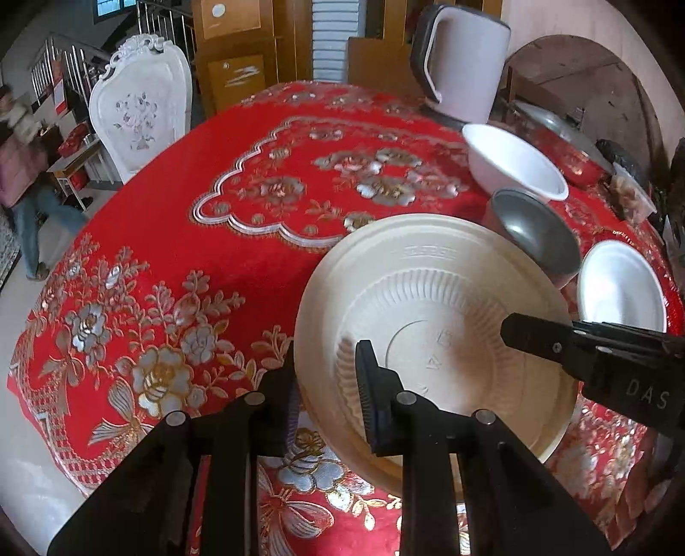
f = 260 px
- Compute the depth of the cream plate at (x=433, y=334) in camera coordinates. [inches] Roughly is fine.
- 6 inches, roughly.
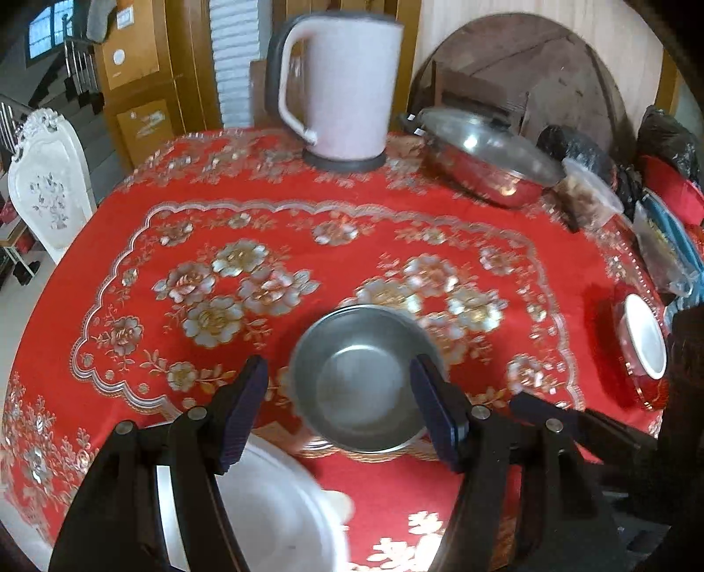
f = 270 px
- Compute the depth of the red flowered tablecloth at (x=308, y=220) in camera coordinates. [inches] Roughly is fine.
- 12 inches, roughly.
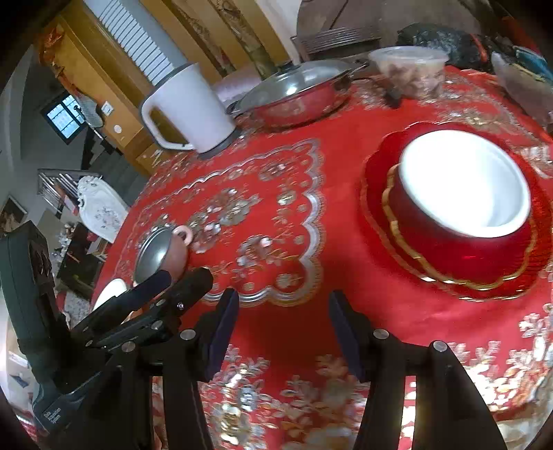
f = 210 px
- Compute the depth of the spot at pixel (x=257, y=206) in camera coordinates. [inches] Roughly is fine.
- 12 inches, roughly.
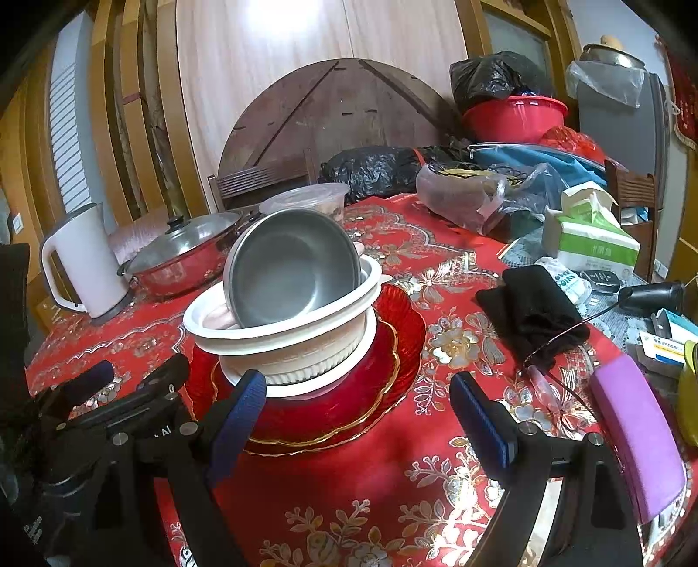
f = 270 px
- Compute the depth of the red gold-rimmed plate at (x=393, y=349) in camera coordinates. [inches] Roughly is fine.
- 8 inches, roughly.
